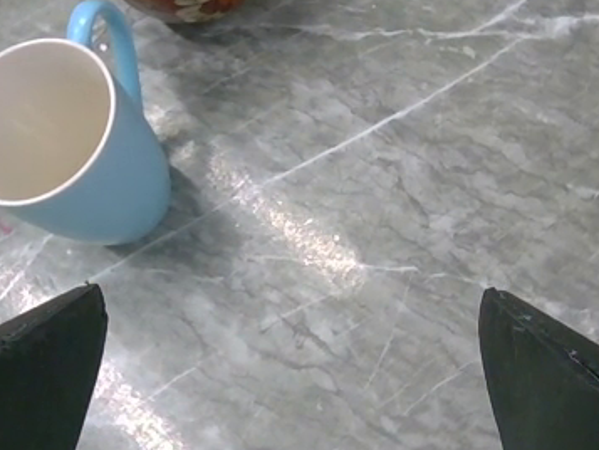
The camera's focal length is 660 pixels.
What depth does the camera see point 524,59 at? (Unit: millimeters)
377 millimeters.

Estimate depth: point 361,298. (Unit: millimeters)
351 millimeters.

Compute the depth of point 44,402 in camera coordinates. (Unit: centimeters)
11.9 centimeters.

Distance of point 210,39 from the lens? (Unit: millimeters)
416 millimeters.

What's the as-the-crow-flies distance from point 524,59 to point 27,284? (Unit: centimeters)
31.6 centimeters.

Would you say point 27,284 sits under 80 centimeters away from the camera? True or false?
True.

